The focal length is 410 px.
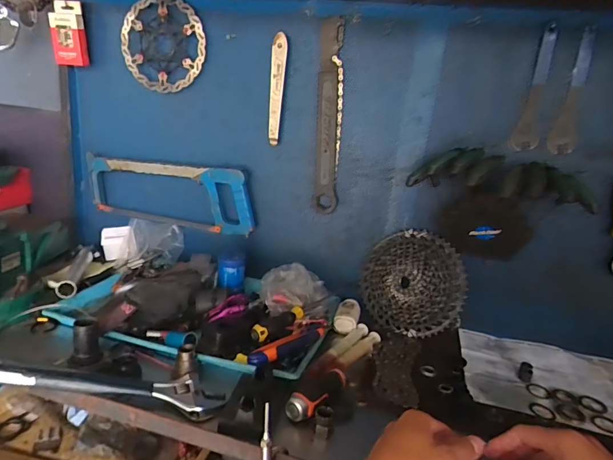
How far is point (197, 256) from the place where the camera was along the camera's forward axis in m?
0.860

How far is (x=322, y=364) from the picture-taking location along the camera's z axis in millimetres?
607

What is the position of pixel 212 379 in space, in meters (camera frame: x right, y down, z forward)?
(-0.142, 0.227, 0.620)

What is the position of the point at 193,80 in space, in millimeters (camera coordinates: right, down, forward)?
(-224, -297, 810)

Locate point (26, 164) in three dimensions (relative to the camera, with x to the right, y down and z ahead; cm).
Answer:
(-72.8, -17.0, 106.4)

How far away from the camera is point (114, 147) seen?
36.52 inches

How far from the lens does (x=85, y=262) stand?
0.872 metres

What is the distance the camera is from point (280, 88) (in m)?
0.759

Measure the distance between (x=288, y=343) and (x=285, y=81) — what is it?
1.545 feet

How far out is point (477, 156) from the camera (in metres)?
0.617

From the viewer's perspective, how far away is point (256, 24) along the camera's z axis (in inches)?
29.12

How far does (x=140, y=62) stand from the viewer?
0.820m

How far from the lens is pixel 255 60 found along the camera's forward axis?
0.761m

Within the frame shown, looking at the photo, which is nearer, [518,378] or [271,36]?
[518,378]

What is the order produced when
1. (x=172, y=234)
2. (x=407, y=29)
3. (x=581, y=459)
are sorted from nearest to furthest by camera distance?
(x=581, y=459) < (x=407, y=29) < (x=172, y=234)

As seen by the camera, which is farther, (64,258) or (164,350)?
(64,258)

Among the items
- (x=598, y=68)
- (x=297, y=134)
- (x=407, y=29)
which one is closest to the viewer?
(x=598, y=68)

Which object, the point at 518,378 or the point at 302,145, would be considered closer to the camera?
the point at 518,378

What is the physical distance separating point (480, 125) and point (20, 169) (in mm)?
1060

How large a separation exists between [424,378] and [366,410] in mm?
121

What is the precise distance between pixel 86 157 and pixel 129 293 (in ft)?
1.311

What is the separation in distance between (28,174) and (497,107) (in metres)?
1.078

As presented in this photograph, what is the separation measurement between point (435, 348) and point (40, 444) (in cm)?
62.2
